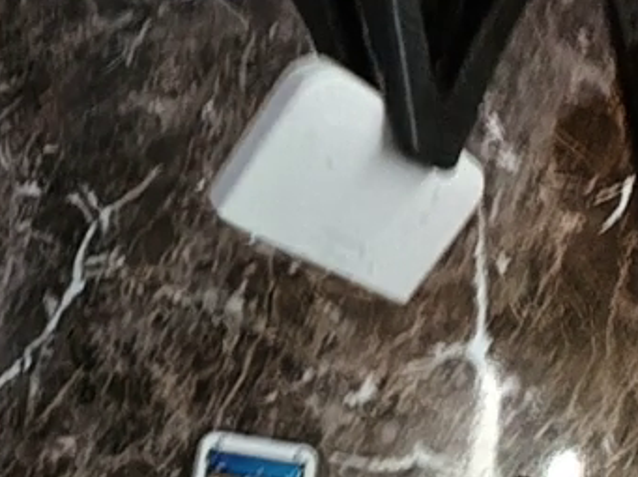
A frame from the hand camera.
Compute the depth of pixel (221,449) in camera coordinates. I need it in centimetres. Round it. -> Roughly 28 centimetres.
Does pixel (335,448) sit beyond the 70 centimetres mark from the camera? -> No.
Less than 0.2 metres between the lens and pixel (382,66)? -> Yes.
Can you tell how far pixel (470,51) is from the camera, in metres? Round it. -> Its depth is about 0.14 metres.
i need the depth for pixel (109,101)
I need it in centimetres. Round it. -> Roughly 38 centimetres from the viewpoint.
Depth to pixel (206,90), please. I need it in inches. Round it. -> 16 inches, roughly.
